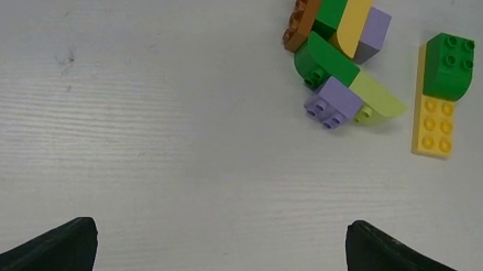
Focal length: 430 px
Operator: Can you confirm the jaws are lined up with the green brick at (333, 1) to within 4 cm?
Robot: No.
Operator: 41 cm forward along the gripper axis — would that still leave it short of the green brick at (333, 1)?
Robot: No.
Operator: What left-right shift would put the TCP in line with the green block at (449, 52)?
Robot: Right: 17.8 cm.
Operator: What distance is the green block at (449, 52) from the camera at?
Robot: 34.3 cm.
